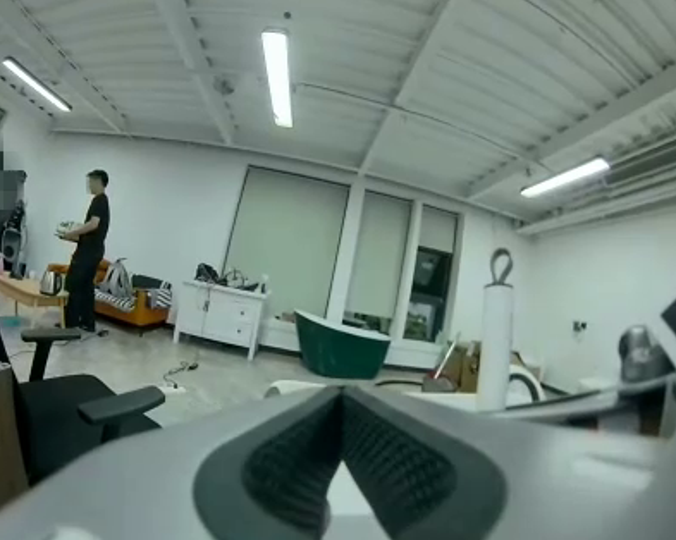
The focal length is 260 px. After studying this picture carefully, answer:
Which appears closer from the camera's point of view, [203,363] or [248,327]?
[203,363]

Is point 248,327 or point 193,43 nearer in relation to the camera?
point 193,43

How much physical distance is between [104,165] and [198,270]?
2.528 metres

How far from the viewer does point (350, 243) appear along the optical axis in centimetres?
349.3

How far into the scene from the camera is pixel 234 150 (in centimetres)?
328.8

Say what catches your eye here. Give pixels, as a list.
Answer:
- office chair [59, 411]

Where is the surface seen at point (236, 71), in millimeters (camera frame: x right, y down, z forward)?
(-914, -1800, 1877)

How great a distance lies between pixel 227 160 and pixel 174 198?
917 mm

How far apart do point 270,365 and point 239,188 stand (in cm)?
232.9

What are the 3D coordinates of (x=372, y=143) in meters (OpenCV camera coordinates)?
(0.390, -1.408, 2.676)

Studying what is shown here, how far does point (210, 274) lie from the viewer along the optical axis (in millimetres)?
2752

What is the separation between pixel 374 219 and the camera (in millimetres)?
3619

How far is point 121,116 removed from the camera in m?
2.627

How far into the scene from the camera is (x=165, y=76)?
77.34 inches

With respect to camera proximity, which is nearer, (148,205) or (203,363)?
(203,363)

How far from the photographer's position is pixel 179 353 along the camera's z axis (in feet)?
7.657

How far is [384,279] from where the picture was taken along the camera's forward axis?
3.605 m

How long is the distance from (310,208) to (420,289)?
6.488 ft
